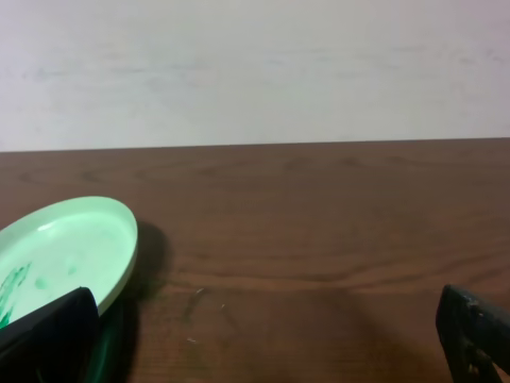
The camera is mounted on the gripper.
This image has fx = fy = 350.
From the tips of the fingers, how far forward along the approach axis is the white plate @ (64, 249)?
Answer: roughly 22.2 cm
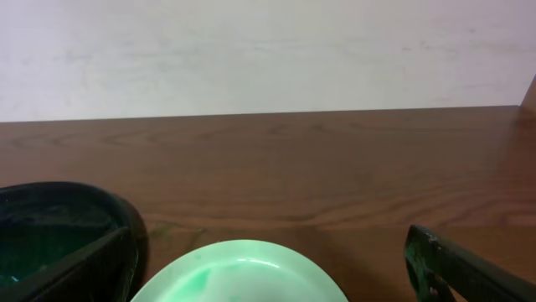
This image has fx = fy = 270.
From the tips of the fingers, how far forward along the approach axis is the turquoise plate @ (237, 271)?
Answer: roughly 11.7 cm
